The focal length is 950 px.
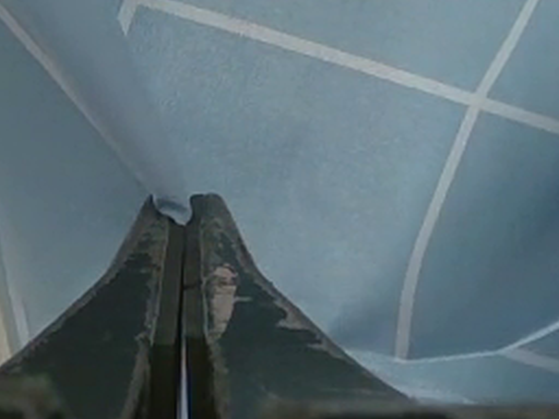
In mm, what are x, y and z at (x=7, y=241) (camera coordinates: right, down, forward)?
(-55, 6, 188)

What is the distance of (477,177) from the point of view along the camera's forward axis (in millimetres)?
224

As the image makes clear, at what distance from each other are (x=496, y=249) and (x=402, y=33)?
0.201ft

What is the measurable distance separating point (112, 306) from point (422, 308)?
0.14m

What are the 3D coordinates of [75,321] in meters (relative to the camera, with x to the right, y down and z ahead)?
(-0.020, 0.011, 0.093)

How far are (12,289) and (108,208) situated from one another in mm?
31

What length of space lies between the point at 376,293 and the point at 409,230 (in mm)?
17

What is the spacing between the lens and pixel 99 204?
18.0cm

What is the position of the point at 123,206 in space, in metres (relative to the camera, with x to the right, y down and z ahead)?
(-0.030, -0.001, 0.179)

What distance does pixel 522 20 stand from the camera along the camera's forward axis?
0.21 metres

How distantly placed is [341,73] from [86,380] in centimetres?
13.5

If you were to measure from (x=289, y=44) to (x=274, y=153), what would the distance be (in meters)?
0.02

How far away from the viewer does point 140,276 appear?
10.5cm

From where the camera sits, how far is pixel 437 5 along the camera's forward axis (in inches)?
7.98

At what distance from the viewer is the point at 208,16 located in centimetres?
18.8

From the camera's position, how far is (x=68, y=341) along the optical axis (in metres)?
0.09

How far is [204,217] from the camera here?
129 millimetres

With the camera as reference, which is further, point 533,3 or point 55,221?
point 533,3

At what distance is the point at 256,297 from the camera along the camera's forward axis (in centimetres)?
10.0
